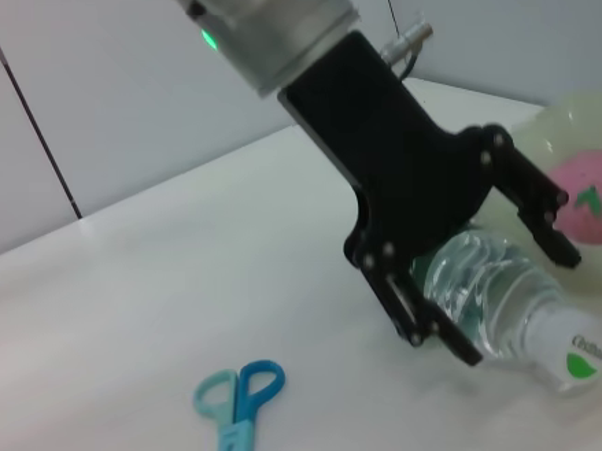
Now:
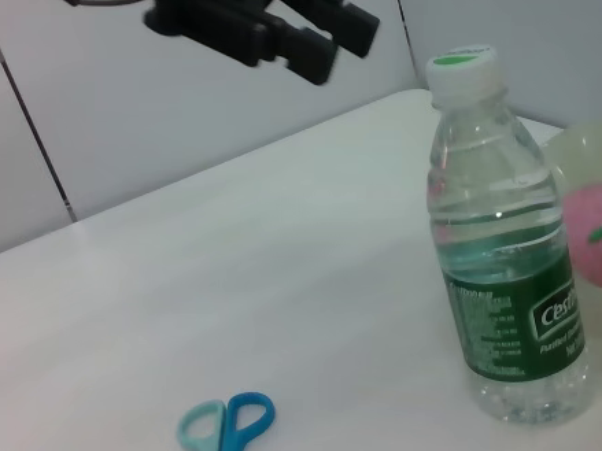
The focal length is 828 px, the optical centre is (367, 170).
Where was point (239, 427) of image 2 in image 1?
[251, 392]
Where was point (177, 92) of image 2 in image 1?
[174, 87]
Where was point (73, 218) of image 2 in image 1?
[78, 214]
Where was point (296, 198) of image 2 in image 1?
[295, 183]
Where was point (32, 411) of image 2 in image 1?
[51, 391]
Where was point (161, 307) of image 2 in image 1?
[169, 291]
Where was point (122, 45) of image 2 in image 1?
[119, 44]
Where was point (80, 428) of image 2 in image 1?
[99, 403]
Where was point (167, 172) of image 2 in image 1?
[168, 165]
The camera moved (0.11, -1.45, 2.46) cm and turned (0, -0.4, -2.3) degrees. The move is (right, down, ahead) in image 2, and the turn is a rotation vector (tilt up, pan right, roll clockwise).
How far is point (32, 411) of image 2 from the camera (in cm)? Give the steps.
In image 1: (51, 391)
Lens distortion: small
With the camera's turn undone = (51, 391) rotated by (0, 0.4, 2.3) degrees = (49, 378)
Shift in y = 378 - 411 = -33 px
Pixels from centre = 378 - 170 = 208 px
Depth = (focal length * move down - pixels from centre * move ahead) / shift = (828 * (-1.45) - 208 * 2.46) / (-33) = (-1200.6 - 511.68) / (-33) = -1712.28 / (-33) = 51.9 cm
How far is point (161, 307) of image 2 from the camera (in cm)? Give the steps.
In image 1: (169, 291)
Lens distortion: small
With the camera's turn undone = (169, 291) rotated by (0, 0.4, 2.3) degrees = (170, 283)
Shift in y = 283 - 307 = -24 px
Pixels from centre = 283 - 170 = 113 px
Depth = (focal length * move down - pixels from centre * move ahead) / shift = (828 * (-1.45) - 113 * 2.46) / (-24) = (-1200.6 - 277.98) / (-24) = -1478.58 / (-24) = 61.6 cm
